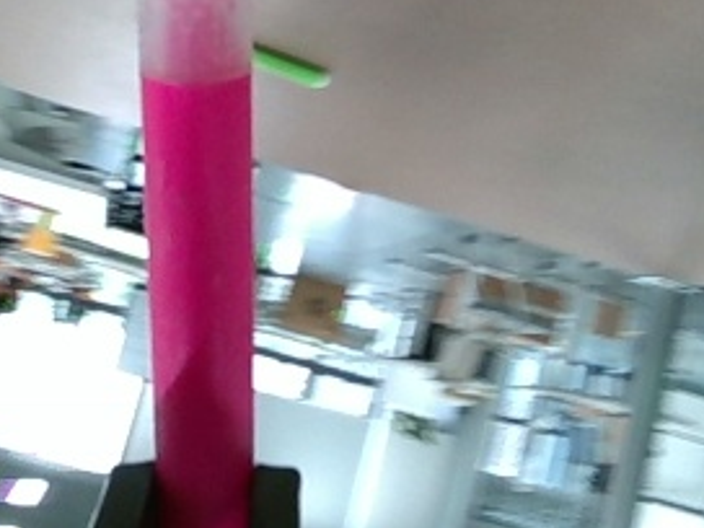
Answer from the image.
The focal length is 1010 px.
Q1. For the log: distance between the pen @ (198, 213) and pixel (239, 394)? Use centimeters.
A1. The distance is about 2.8 cm.

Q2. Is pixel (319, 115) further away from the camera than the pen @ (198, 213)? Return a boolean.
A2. true

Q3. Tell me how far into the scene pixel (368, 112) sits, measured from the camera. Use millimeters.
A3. It's about 981 mm away.

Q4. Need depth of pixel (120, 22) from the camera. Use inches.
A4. Approximately 34.9 in.

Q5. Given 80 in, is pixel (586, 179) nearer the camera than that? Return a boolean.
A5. true

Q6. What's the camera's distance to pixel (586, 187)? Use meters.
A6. Pixel (586, 187) sits about 1.053 m away.

